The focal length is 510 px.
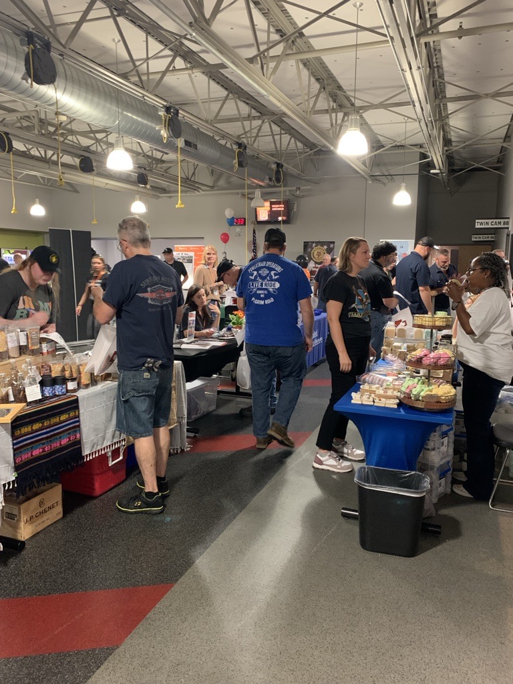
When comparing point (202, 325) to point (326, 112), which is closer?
point (202, 325)

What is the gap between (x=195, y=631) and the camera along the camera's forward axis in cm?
199

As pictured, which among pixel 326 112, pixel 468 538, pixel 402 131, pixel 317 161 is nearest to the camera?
pixel 468 538

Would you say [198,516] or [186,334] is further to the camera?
[186,334]

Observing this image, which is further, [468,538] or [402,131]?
[402,131]

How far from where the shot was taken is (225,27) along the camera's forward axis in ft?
18.0

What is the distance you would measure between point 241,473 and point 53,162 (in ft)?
32.0

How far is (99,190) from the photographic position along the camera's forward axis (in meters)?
15.0

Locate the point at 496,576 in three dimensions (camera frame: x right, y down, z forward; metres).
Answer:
(1.11, 1.08, 2.34)

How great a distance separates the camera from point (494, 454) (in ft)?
10.4

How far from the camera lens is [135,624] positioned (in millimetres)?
2039

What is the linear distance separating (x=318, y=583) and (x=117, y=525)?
1175 mm

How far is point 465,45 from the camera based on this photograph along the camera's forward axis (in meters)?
5.76

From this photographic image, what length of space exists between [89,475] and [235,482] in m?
0.93

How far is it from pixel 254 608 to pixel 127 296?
1659mm

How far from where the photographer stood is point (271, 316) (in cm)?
372

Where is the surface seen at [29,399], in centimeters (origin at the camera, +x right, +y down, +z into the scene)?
(-116, 29, 260)

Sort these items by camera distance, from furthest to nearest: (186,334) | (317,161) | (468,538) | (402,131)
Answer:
(317,161) > (402,131) > (186,334) > (468,538)

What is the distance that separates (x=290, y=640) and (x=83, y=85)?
5.71 meters

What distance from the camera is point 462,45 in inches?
228

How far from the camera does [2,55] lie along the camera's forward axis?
4.42 m

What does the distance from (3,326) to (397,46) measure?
3.90 meters

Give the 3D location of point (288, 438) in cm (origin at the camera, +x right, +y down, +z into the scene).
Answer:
(24, 74, 390)
